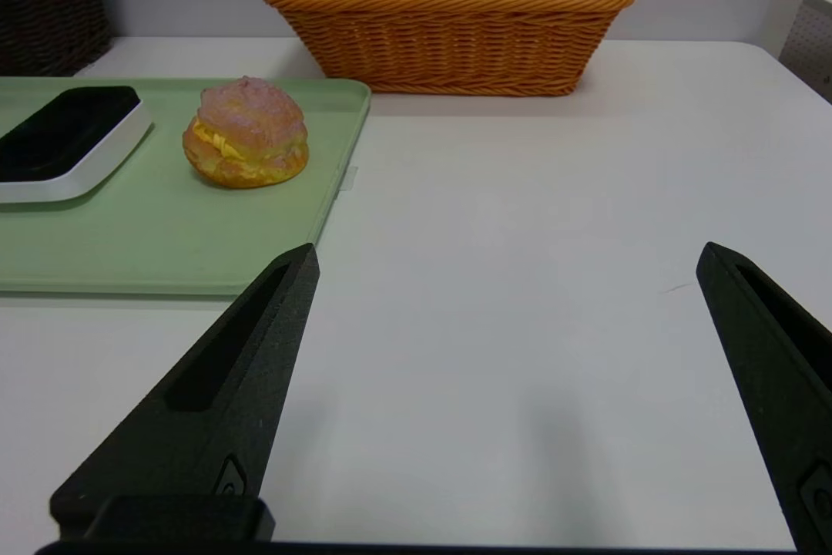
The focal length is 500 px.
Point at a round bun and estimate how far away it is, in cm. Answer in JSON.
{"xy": [245, 145], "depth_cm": 31.5}
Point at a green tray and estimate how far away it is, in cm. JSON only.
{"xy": [159, 233], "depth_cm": 30.1}
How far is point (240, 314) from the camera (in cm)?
9.2
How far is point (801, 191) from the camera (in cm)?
34.0
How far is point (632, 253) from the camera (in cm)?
28.9
